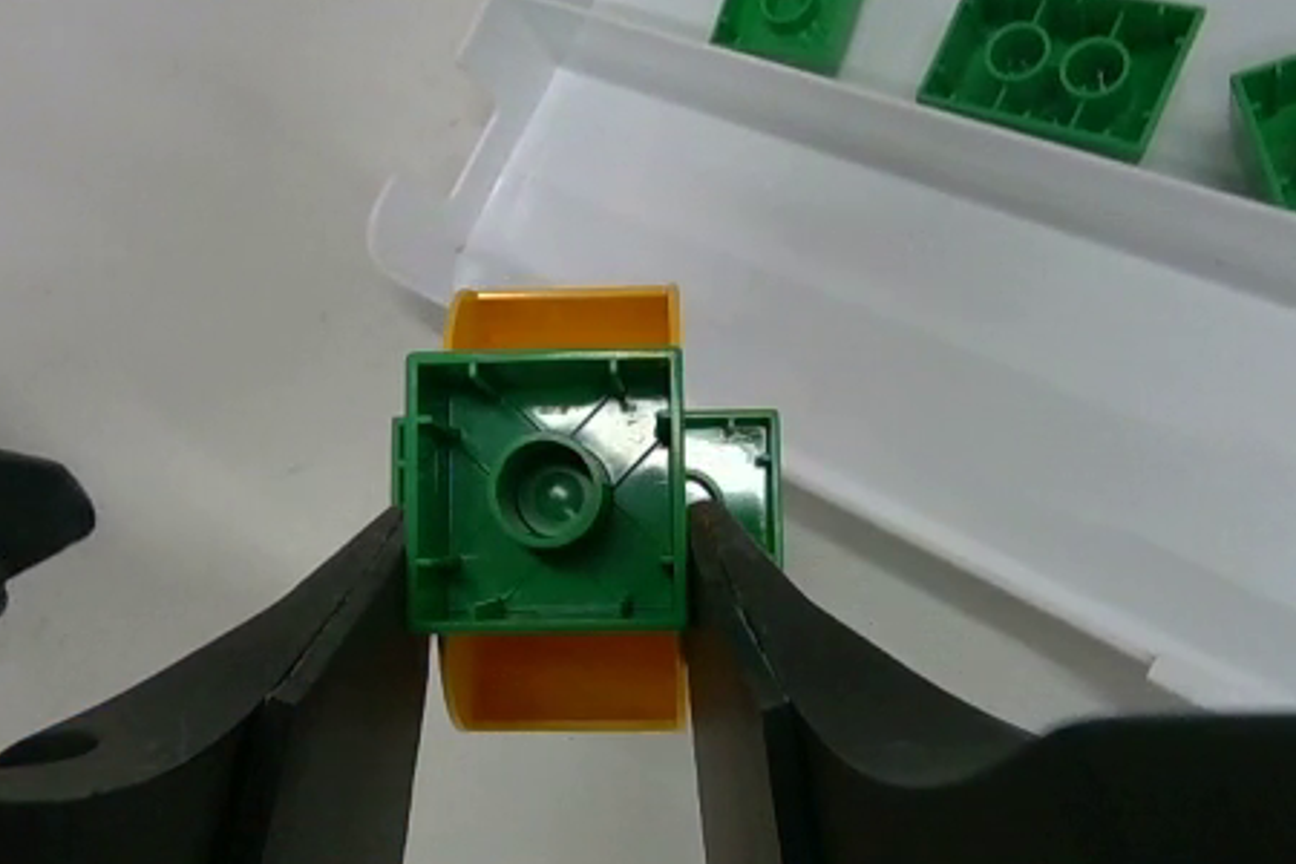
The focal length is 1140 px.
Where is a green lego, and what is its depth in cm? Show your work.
Position in the image: (1058, 61)
Edge pixels: (952, 25), (1171, 87)
Size in pixels = sqrt((1171 - 952)**2 + (87 - 25)**2) = 228 px
Actual size ~ 4.5 cm
Distance = focal length * actual size / size in pixels = 1140 * 4.5 / 228 = 22.5 cm
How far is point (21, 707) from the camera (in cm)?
35.0
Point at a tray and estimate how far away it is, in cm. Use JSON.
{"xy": [1199, 416], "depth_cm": 22.0}
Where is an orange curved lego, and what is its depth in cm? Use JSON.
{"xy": [508, 681], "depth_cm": 14.1}
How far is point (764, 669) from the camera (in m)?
0.089
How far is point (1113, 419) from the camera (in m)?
0.227
